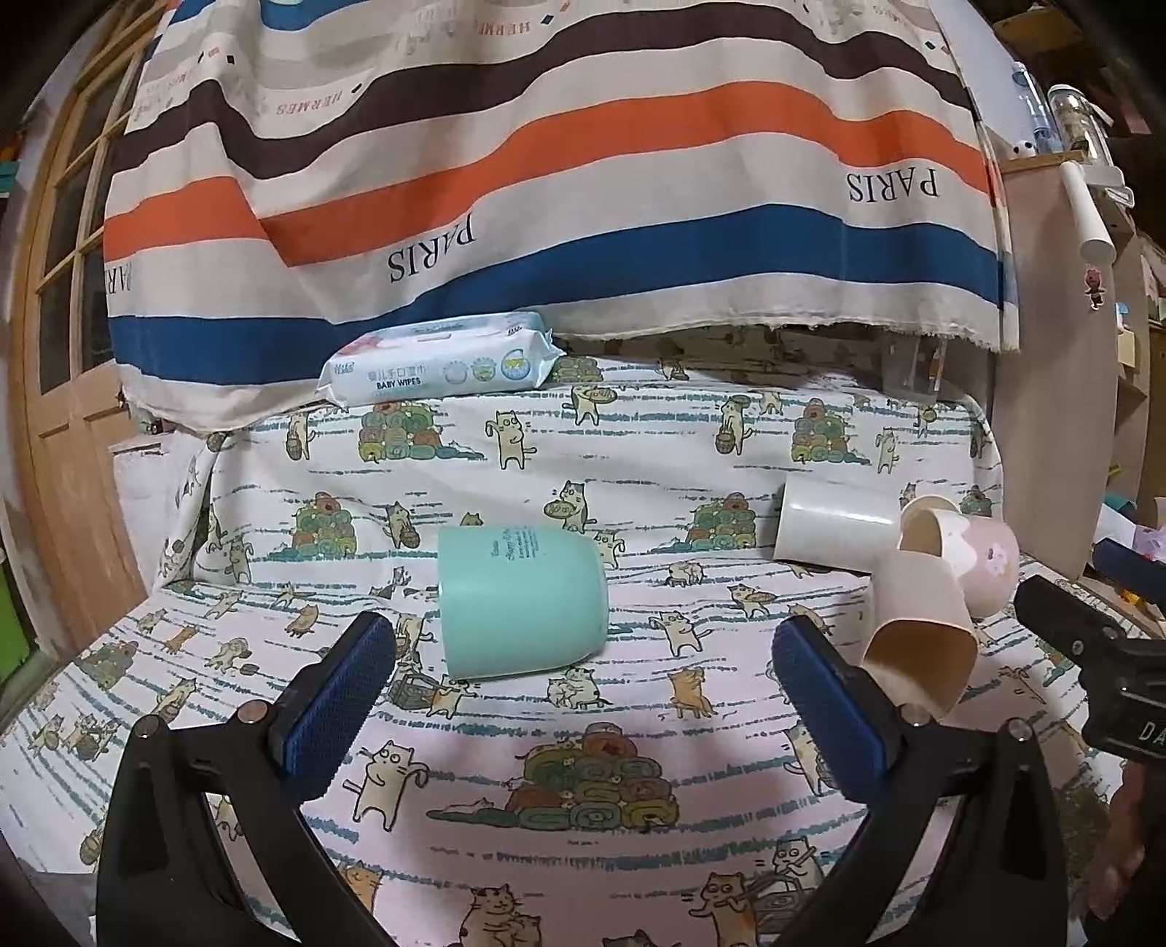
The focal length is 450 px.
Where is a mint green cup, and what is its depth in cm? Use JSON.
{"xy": [519, 593], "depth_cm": 22.0}
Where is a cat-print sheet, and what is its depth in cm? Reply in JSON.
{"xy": [646, 794], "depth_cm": 16.8}
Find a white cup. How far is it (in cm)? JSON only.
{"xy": [831, 524], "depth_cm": 33.6}
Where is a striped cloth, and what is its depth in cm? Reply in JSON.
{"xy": [329, 172], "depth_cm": 30.1}
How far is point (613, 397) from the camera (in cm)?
37.6
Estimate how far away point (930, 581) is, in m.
0.202
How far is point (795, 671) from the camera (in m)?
0.095
